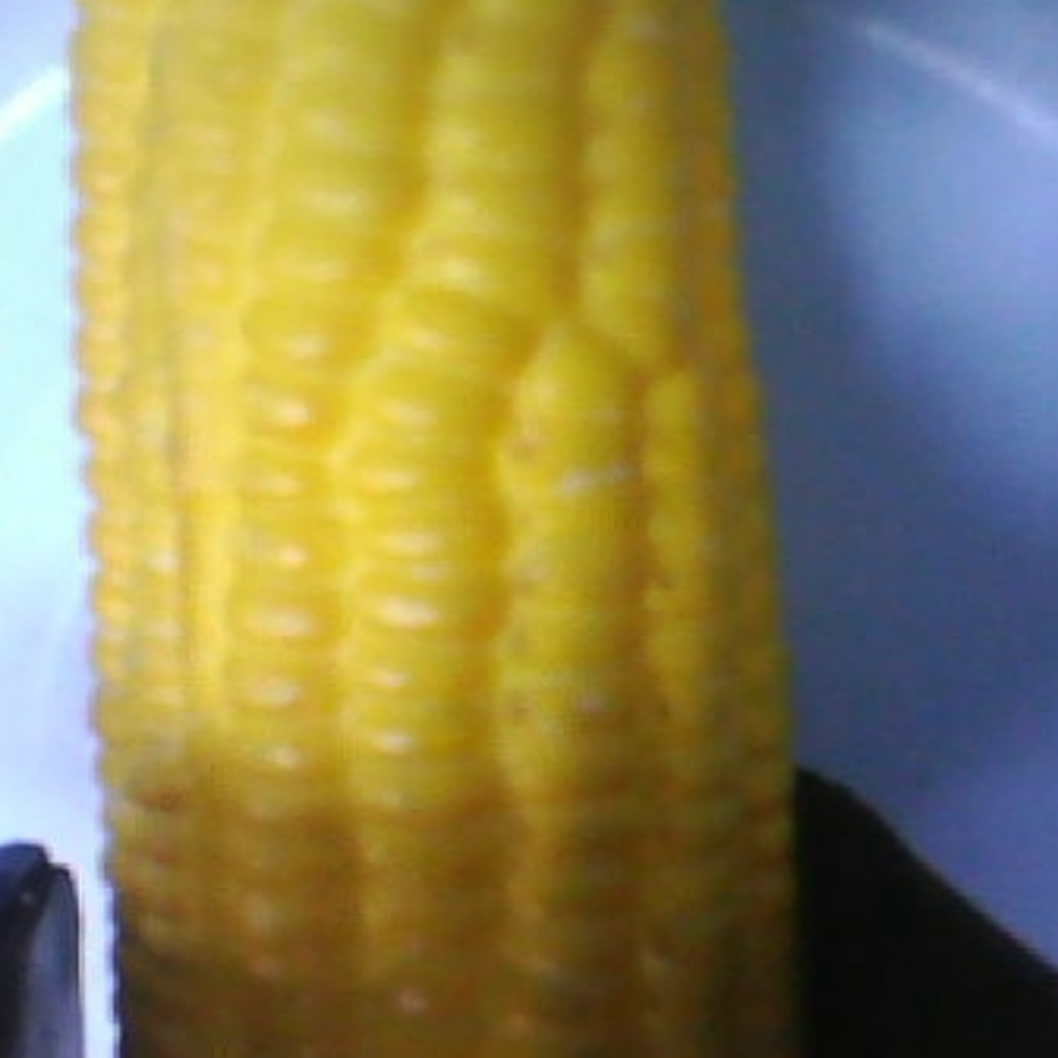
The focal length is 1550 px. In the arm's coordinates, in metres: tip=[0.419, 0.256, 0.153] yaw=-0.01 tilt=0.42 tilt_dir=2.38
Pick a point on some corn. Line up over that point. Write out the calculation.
Corn: at (445, 732)
Where the gripper would land: (442, 949)
Gap right in the picture ≈ 0.009 m
Gap up in the picture ≈ 0.022 m
Picture right, in the arm's axes = (cos(yaw), sin(yaw)) = (cos(-0.01), sin(-0.01)) = (1.000, -0.010)
Picture up, in the arm's axes = (-sin(yaw), cos(yaw)) = (0.010, 1.000)
Move = gap right × picture right + gap up × picture up = 0.009 × (1.000, -0.010) + 0.022 × (0.010, 1.000) = (0.009, 0.022) m
Goal = tip + move = (0.419, 0.256) + (0.009, 0.022) = (0.428, 0.278) m
Distance to move = √(0.009² + 0.022²) = 0.024 m
Lined up before the move (within 0.02 m)? 0.024 ≥ 0.02, so no
